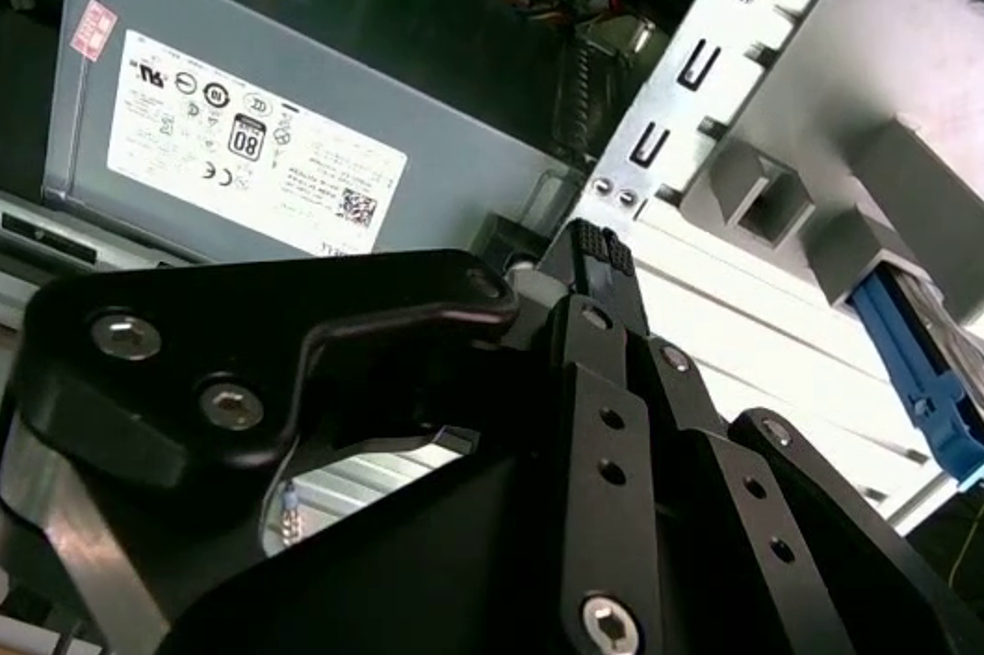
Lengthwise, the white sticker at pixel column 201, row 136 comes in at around 0.08 m.
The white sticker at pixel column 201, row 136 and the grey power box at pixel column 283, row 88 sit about 0.03 m from each other.
